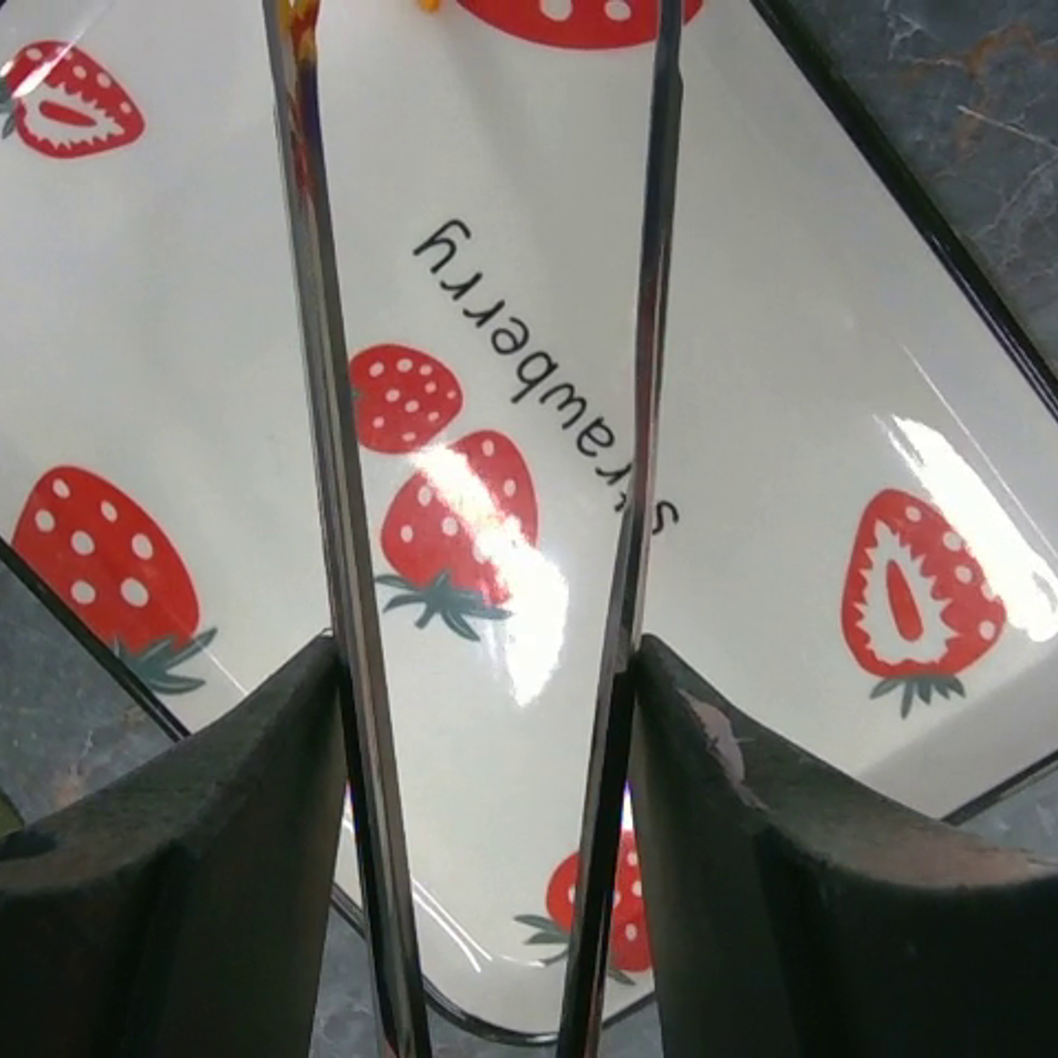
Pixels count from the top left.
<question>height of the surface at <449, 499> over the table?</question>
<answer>0 centimetres</answer>
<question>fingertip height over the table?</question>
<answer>14 centimetres</answer>
